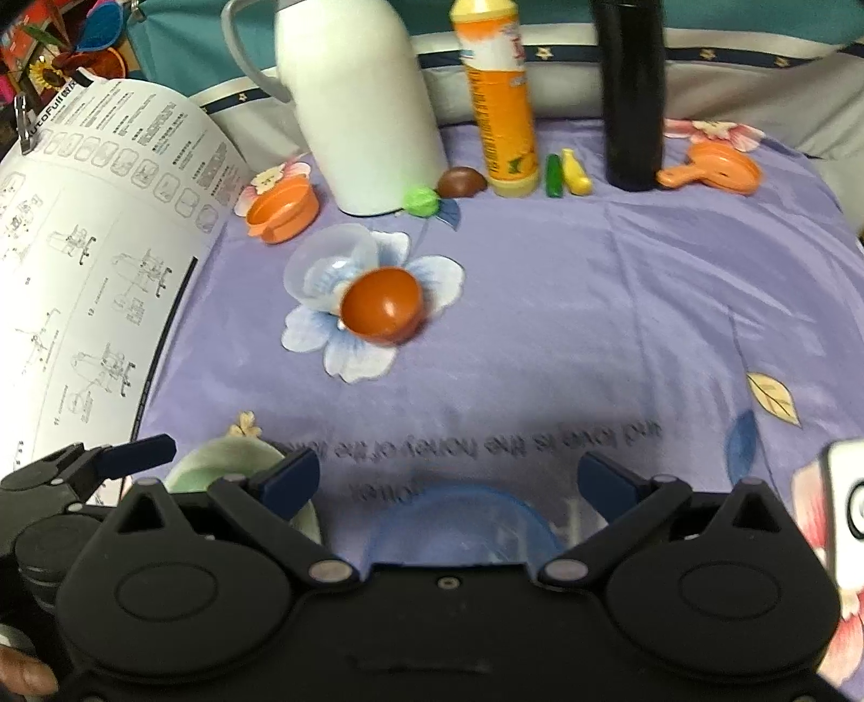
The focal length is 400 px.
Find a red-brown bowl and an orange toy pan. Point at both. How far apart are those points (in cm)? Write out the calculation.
Red-brown bowl: pixel (384, 305), depth: about 32.1 cm
Orange toy pan: pixel (719, 170), depth: about 34.1 cm
Difference in the image plane: about 39.8 cm
Depth difference = 34.1 - 32.1 = 2.0 cm
Straight-line distance = sqrt(difference in the image plane^2 + depth difference^2) = sqrt(39.8^2 + 2.0^2) = 39.9 cm
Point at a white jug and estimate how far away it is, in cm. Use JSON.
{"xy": [362, 103], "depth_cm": 31.6}
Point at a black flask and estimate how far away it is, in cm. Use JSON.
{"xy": [632, 92], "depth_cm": 27.1}
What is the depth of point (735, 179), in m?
0.328
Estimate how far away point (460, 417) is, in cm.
27.0
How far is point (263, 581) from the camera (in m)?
0.049
